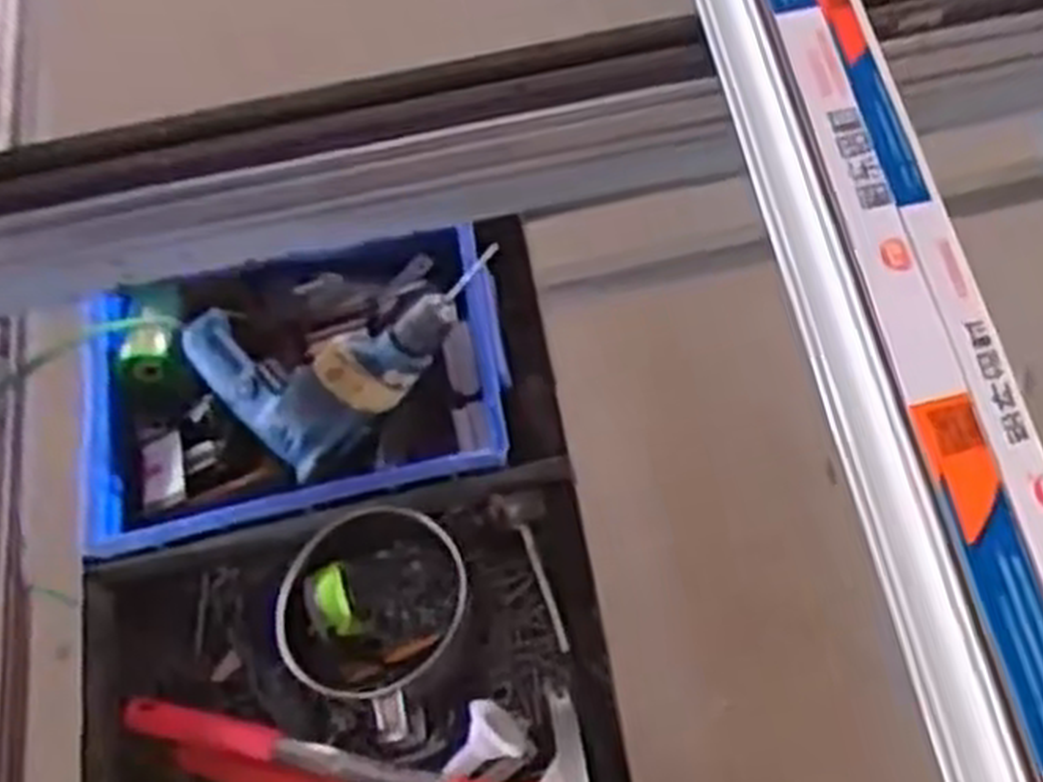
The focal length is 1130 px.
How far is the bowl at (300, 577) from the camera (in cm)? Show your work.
Endpoints: (275, 603), (468, 602)
Actual size ≈ 15.3 cm
Size in pixels = √((468 − 275)² + (603 − 602)²) = 193 px
Distance = focal length × actual size ÷ size in pixels = 1130 × 15.3 ÷ 193 = 89.6 cm
